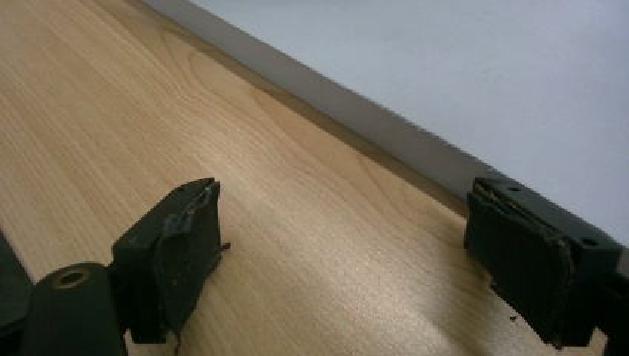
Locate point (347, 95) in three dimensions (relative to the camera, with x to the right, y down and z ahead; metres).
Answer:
(0.012, -0.030, 0.117)

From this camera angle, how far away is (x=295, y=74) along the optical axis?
129 millimetres

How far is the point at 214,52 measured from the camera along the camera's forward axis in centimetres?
15.8

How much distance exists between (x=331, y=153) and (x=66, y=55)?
0.143 meters

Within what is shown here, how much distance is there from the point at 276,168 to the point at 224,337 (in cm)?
5.8

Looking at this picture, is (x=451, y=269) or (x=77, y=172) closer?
(x=451, y=269)

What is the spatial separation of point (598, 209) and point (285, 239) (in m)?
0.091

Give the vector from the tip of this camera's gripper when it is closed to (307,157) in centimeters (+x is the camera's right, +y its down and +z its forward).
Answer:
(-1.1, -1.4, 1.0)

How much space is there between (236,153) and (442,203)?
0.078 m

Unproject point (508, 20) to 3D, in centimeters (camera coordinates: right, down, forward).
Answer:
(8.3, -6.7, 13.6)

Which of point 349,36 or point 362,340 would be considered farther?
point 349,36

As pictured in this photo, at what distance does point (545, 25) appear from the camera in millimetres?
134

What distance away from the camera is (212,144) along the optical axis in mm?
127

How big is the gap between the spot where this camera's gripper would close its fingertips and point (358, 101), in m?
0.034

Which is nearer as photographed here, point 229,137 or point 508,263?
point 508,263

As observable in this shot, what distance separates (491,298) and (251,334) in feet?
0.230

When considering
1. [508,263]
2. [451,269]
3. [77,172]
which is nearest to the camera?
[508,263]

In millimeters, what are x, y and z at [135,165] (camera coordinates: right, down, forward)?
(-68, -5, 122)

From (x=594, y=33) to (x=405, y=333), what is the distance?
0.142m

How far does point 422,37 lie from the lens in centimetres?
13.0

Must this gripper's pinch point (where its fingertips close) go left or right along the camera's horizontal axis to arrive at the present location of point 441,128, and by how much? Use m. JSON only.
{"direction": "right", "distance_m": 0.032}

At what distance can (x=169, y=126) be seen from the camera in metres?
0.132

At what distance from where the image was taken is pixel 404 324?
0.298ft

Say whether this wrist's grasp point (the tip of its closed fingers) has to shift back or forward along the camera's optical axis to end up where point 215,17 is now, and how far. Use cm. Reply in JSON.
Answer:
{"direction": "forward", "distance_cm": 2.8}

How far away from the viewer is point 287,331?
0.090 metres

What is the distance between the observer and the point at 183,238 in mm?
68

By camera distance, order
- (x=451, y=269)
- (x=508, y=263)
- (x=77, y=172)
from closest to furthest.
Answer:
(x=508, y=263) → (x=451, y=269) → (x=77, y=172)
